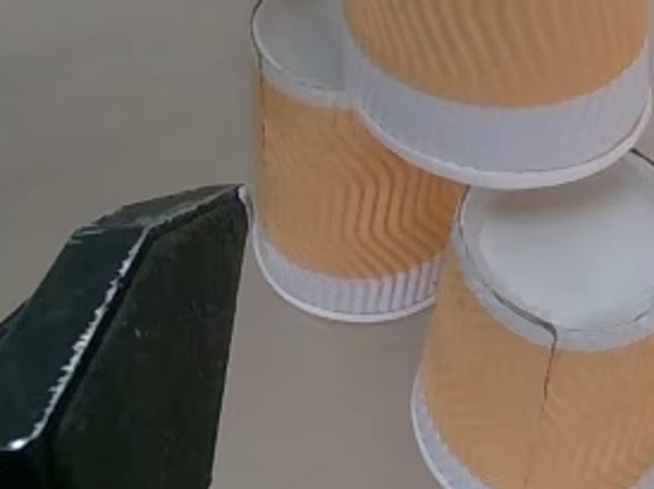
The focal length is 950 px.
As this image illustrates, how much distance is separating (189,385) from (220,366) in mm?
10

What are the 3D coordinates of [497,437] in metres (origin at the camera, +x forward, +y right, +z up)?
(0.217, 0.039, -0.044)

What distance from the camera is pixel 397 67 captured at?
187 millimetres

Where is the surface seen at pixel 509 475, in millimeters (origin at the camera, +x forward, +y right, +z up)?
(226, 44, -55)

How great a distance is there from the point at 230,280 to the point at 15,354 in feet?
0.10

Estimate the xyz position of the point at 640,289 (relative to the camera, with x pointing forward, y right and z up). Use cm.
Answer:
(18.9, 6.5, -1.0)

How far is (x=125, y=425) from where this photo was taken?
0.07 m

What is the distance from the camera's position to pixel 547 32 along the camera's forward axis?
17.0 centimetres

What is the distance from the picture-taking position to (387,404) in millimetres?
268

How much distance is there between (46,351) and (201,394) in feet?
0.07

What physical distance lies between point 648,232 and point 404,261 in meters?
0.09

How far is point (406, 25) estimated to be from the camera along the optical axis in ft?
0.59

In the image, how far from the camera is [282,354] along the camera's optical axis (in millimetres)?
279

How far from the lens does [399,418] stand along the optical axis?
265 mm

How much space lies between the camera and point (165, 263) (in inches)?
3.08

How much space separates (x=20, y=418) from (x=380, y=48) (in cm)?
13.8

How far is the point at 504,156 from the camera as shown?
0.19 m

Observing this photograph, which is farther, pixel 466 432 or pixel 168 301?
pixel 466 432

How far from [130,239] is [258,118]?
0.18m
